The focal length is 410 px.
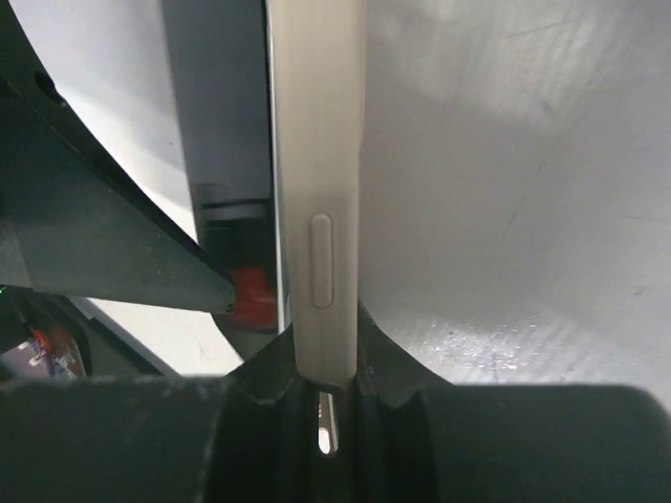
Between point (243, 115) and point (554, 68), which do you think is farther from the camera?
point (243, 115)

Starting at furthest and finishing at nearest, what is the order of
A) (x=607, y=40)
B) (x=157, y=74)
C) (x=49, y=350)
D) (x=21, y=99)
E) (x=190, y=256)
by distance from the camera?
(x=49, y=350) → (x=157, y=74) → (x=190, y=256) → (x=21, y=99) → (x=607, y=40)

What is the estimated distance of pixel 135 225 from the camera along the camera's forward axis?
121 millimetres

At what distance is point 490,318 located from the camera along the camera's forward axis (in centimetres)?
12.3

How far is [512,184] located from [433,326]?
55 millimetres

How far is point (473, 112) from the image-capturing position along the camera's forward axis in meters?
0.10

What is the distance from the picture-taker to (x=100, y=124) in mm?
194

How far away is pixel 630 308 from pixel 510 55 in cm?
6.7

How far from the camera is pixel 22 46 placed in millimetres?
109

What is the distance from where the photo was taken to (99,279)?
0.13 meters

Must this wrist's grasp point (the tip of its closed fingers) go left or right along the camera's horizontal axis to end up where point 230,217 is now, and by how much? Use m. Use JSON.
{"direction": "left", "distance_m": 0.037}

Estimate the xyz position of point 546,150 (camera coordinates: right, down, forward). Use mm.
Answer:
(49, -25, 94)

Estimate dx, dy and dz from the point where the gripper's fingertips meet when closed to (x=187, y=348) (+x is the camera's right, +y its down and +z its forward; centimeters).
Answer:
(-9.0, 3.8, 10.0)

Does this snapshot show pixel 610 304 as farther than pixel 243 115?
No

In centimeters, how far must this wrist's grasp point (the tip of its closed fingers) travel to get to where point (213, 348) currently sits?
11.1

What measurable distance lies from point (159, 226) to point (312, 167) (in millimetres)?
77

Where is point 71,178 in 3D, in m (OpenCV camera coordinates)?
(-0.073, -0.022, 0.112)

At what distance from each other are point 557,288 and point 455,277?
0.090 feet

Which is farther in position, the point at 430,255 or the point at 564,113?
the point at 430,255

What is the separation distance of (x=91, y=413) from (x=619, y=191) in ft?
0.34

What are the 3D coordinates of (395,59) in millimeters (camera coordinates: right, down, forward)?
(15, -51, 104)

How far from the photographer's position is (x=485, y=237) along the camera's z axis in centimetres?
11.2

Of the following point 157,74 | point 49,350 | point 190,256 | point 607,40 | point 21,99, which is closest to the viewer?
point 607,40

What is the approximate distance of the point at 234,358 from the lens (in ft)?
0.73

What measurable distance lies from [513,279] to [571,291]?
0.048 ft

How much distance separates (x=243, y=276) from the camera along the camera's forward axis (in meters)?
0.15

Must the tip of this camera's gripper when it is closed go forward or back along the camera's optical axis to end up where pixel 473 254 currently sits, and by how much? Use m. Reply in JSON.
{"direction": "back", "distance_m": 0.033}
